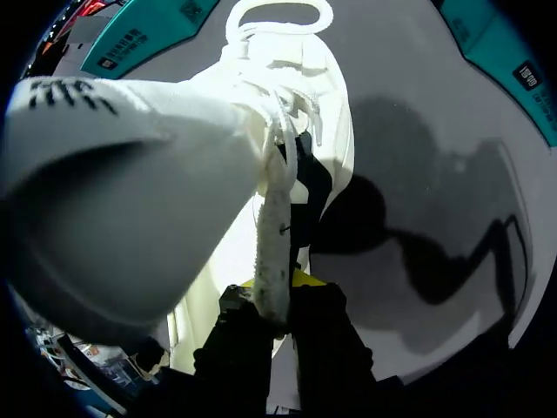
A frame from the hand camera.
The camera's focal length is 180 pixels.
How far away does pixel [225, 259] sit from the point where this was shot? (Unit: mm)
Roughly 175 mm from the viewpoint.

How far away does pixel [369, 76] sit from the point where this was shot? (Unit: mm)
Roughly 132 mm from the viewpoint.

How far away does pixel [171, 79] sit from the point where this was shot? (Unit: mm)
Roughly 196 mm from the viewpoint.

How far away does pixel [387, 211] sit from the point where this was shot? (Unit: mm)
Roughly 136 mm from the viewpoint.

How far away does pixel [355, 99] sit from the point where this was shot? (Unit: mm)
Roughly 138 mm from the viewpoint.

